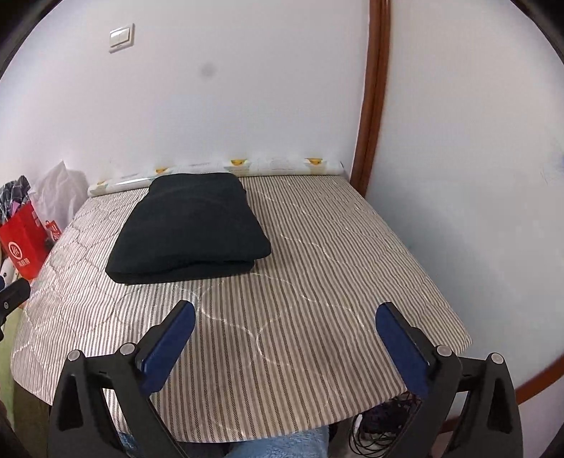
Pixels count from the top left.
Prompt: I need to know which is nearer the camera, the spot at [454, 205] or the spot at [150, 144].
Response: the spot at [454, 205]

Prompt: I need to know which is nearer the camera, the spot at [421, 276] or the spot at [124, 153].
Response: the spot at [421, 276]

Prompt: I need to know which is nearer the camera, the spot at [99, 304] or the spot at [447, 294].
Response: the spot at [99, 304]

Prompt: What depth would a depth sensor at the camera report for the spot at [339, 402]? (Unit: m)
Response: 0.205 m

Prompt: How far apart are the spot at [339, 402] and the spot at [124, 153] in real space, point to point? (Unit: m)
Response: 0.851 m

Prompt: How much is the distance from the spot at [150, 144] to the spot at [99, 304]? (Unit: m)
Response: 0.522 m

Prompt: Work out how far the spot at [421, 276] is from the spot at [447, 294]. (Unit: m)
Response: 0.175 m

